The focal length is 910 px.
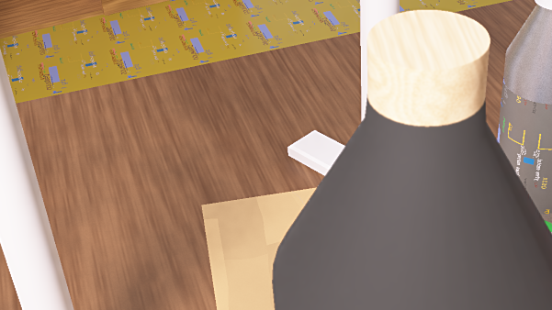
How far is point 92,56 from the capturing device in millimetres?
2139

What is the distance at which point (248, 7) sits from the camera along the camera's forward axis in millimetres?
2286

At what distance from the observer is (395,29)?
0.751ft

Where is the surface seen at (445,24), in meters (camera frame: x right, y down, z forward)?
(0.043, -0.033, 0.230)

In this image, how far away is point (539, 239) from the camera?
248 millimetres

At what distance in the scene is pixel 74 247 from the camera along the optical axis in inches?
25.26

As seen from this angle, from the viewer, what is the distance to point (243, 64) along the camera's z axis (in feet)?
2.715

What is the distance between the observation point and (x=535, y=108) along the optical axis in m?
0.567

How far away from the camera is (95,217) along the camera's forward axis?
66.6 centimetres

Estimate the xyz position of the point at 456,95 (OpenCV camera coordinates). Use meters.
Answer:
(0.043, -0.014, 0.218)

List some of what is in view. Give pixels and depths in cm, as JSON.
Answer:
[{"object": "bottle", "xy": [550, 94], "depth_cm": 55.8}]
